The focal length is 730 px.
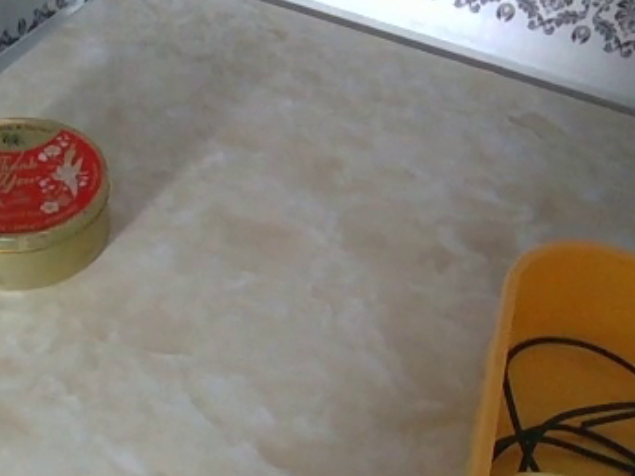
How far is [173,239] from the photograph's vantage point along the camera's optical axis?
16.05 inches

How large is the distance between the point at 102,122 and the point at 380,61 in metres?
0.23

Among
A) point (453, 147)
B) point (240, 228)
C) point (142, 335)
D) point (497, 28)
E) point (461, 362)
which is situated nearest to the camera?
point (142, 335)

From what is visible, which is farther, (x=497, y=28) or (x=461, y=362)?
(x=497, y=28)

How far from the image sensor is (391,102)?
1.796 feet

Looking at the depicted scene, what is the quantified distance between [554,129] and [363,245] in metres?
0.21

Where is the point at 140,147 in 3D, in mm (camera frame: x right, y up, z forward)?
(-114, 58, 459)

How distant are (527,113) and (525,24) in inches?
3.03

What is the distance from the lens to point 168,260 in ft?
1.30

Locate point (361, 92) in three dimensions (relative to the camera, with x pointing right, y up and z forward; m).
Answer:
(0.032, 0.109, 0.549)

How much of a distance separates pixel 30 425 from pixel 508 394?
0.23 metres

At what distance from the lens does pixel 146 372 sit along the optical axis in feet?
1.12

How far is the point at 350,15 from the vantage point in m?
0.63

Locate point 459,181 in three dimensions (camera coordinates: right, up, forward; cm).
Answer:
(9.3, 3.8, 49.3)

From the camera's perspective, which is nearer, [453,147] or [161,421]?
[161,421]

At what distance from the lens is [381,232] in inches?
17.46

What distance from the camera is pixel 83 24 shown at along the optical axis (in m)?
0.55

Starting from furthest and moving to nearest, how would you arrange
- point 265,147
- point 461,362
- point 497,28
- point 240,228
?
point 497,28 > point 265,147 > point 240,228 > point 461,362

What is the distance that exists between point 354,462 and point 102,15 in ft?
1.35

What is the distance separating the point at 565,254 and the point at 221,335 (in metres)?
0.17

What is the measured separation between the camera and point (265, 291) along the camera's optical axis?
0.39 m

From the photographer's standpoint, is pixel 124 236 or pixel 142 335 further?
pixel 124 236

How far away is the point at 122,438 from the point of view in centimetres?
31.5
